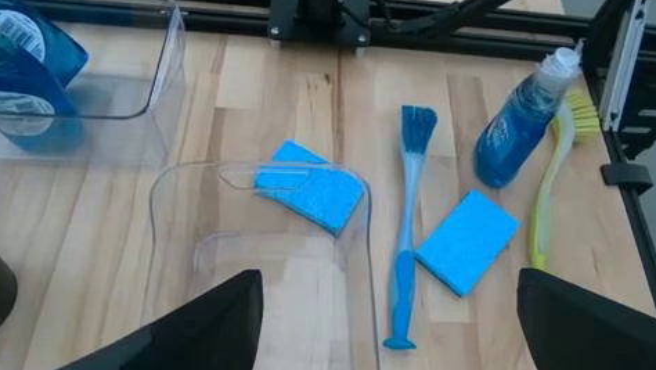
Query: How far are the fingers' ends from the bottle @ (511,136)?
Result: That's about 372 mm.
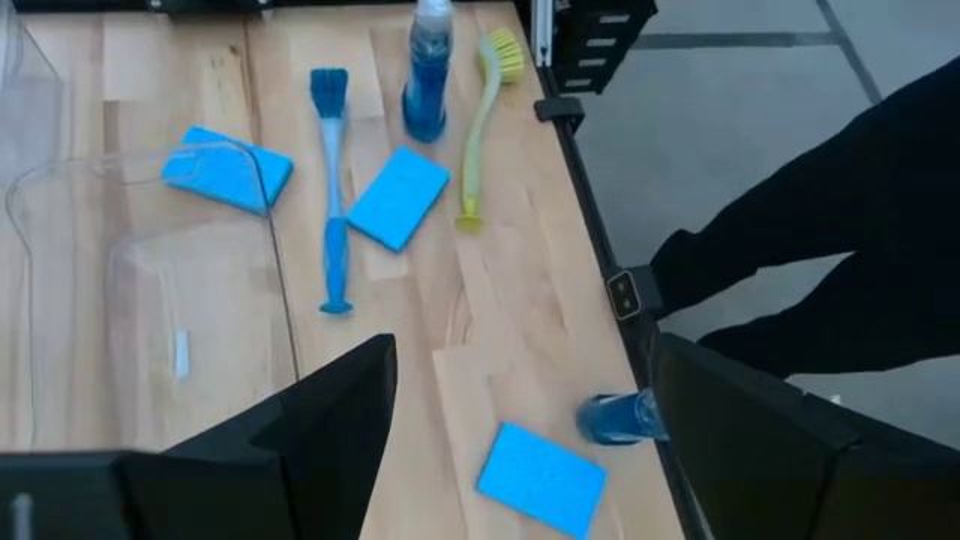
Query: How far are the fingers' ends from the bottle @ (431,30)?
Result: That's about 386 mm.
